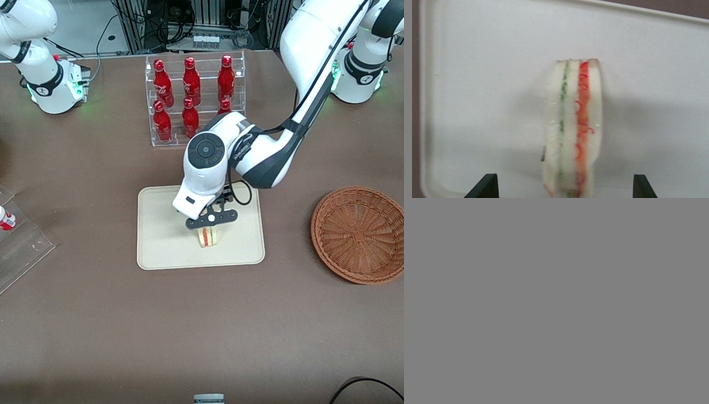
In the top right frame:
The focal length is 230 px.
**Question:** Distance of the sandwich at (572, 130) from the lens?
(A) 18 in (B) 8 in
**Answer:** (B)

**Question:** Can you confirm the jaws are lined up with the sandwich at (572, 130) to within 0.3 in?
(A) No (B) Yes
**Answer:** (A)

